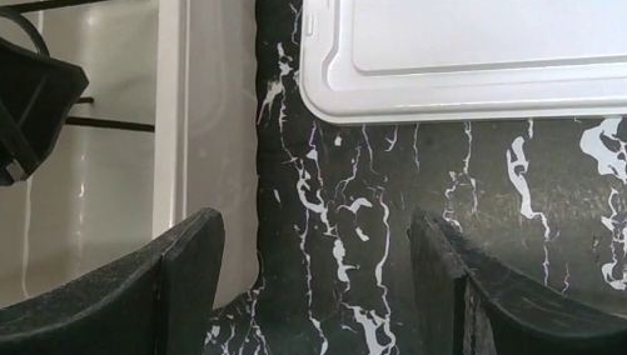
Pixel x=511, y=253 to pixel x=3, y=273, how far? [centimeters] Best guess: 35 cm.
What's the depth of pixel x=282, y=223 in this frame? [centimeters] I'd estimate 39 cm.
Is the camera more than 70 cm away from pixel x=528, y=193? no
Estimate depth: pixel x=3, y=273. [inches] Around 16 in.
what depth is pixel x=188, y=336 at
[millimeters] About 117 mm from the camera.
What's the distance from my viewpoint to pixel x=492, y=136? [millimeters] About 349 mm from the camera.
